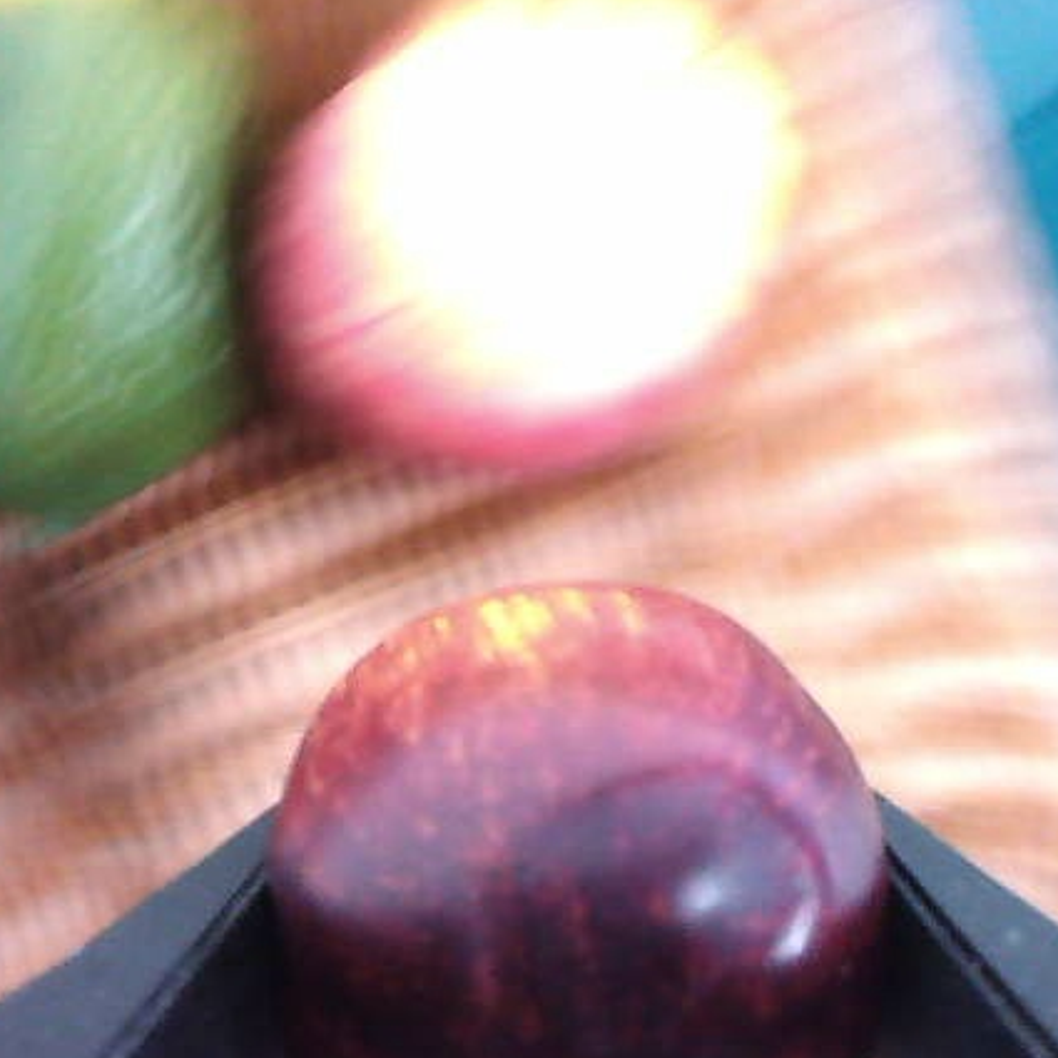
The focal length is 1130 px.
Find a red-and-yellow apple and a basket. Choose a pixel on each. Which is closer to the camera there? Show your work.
Red-and-yellow apple: at (538, 215), depth ≈ 16.6 cm
Basket: at (591, 563), depth ≈ 23.2 cm
Depths: 16.6 < 23.2
Closer to the camera: red-and-yellow apple
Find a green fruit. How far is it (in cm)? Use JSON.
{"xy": [56, 240], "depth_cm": 16.8}
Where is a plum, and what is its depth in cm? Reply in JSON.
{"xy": [581, 870], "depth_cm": 8.3}
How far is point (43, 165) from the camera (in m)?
0.166
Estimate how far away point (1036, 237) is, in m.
0.260
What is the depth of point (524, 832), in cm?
8.4
